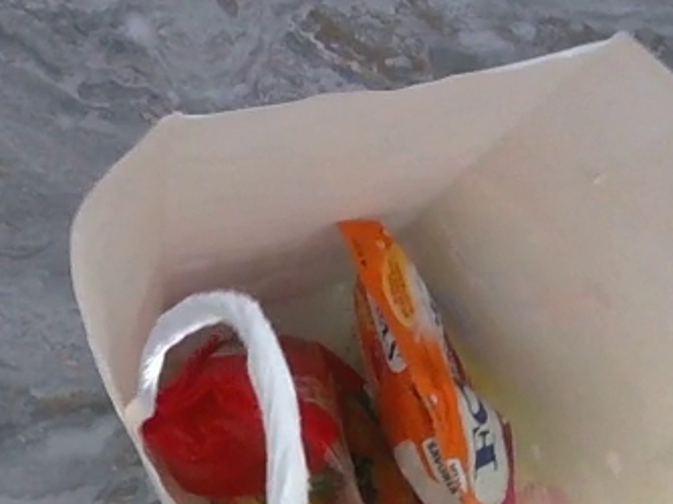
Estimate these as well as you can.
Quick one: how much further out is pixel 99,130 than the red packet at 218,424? 132mm
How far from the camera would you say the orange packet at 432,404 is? 296mm
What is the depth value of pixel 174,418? 297mm
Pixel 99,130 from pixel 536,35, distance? 289mm
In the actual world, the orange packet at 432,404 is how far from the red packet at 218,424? 81mm
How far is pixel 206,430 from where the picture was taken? 300mm
